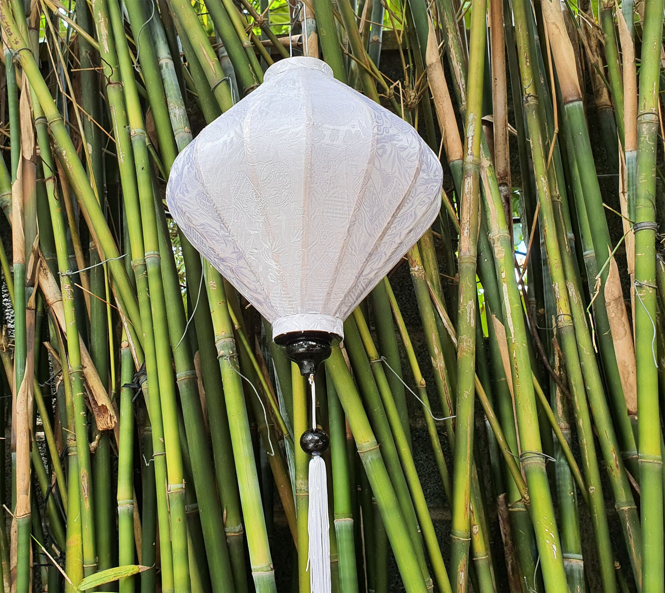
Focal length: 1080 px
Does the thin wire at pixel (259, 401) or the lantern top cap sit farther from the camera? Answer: The thin wire lies farther out.
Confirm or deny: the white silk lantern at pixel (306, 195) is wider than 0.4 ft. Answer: Yes.
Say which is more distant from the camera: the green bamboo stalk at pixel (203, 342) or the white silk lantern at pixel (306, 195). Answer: The green bamboo stalk is further away.
